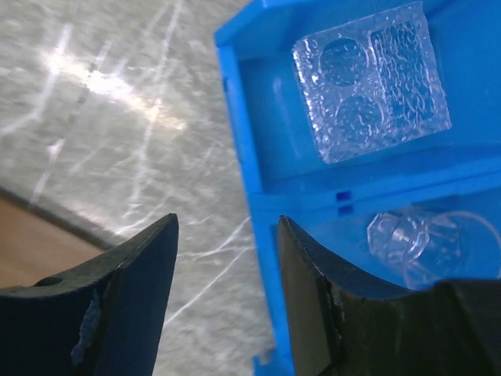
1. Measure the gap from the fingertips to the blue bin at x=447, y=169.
178 millimeters
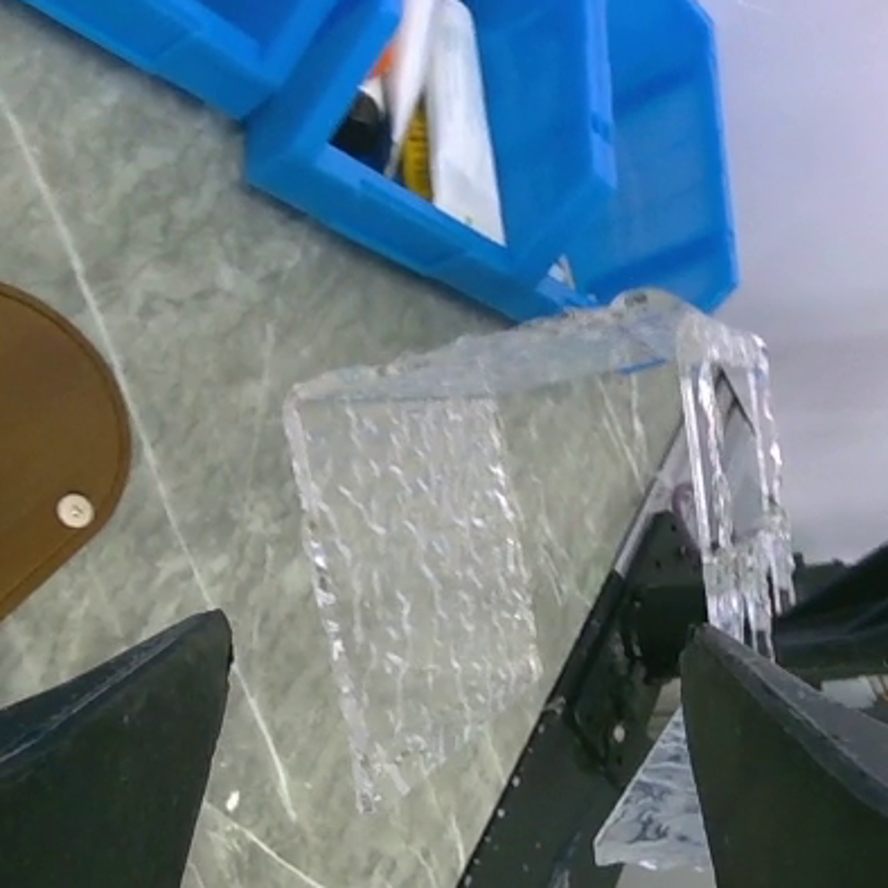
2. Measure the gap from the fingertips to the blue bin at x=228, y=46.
309 millimeters
